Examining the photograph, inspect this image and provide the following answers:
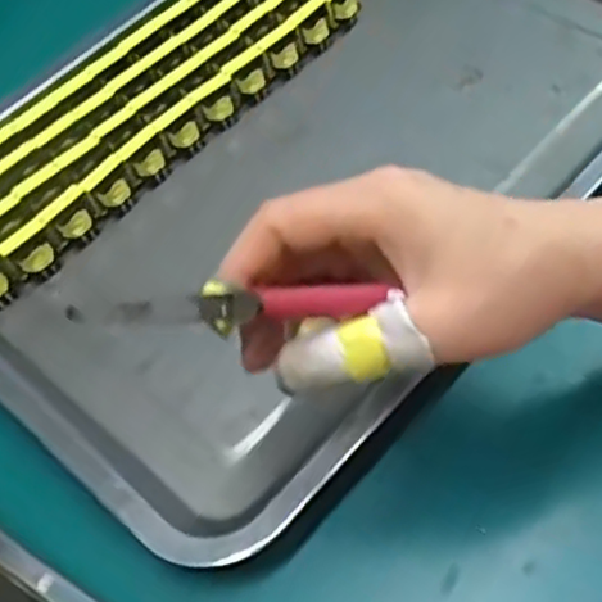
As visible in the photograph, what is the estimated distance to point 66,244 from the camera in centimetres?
44.6

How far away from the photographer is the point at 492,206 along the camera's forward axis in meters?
0.268

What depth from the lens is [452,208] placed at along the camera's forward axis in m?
0.267

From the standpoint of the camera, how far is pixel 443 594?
0.324 metres

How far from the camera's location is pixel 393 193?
0.882ft

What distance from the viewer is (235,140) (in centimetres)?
48.6

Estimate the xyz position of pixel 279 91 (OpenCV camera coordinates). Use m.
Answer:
(-0.011, -0.118, 0.495)

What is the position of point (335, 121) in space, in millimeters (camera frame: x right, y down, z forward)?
(20, -98, 473)

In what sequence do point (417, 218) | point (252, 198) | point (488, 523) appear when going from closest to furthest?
1. point (417, 218)
2. point (488, 523)
3. point (252, 198)

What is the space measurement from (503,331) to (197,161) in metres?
0.262

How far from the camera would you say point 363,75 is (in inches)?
19.06

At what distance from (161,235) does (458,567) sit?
0.226 m

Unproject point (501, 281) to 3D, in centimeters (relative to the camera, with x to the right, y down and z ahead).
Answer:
(6.1, -0.6, 25.8)

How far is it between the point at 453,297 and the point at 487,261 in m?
0.015

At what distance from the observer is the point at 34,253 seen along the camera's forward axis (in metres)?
0.435

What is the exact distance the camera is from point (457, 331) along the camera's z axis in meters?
0.259

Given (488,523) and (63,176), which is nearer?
(488,523)

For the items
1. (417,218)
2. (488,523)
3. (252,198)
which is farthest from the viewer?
(252,198)

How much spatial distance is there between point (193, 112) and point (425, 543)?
10.10 inches

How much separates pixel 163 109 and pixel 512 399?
0.242m

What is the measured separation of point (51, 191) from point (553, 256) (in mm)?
281

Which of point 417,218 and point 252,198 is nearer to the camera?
point 417,218

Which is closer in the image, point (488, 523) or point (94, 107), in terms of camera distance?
point (488, 523)
